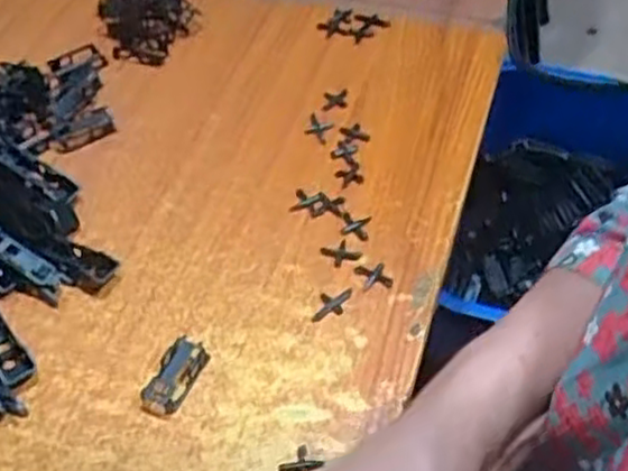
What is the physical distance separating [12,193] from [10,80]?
0.353ft

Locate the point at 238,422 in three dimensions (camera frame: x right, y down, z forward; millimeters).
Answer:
(-39, 96, 416)

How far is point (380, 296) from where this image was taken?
0.46 m

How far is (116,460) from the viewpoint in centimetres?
40.5

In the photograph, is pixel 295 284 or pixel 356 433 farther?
pixel 295 284

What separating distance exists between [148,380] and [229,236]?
10.7 centimetres

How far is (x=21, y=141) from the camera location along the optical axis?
547mm

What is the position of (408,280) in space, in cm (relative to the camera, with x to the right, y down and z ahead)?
(5.5, 2.6, 47.0)

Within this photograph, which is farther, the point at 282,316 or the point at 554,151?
the point at 554,151

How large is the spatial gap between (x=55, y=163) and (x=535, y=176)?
2.554ft

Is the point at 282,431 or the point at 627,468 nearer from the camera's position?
the point at 627,468

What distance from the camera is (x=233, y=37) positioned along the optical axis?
2.049 ft

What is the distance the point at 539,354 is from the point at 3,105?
0.40 meters

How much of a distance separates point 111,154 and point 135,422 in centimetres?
20.4

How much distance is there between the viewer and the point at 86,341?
0.45 metres

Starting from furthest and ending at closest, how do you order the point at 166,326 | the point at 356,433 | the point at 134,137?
the point at 134,137
the point at 166,326
the point at 356,433

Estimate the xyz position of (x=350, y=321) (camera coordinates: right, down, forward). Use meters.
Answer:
(0.021, 0.048, 0.453)

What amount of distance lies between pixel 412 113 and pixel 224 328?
213 millimetres

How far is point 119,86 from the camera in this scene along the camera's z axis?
58.2cm

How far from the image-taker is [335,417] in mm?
416

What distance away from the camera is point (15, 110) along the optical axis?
0.56m

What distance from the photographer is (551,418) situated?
325 mm

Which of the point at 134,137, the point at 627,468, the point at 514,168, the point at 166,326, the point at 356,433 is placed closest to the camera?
the point at 627,468
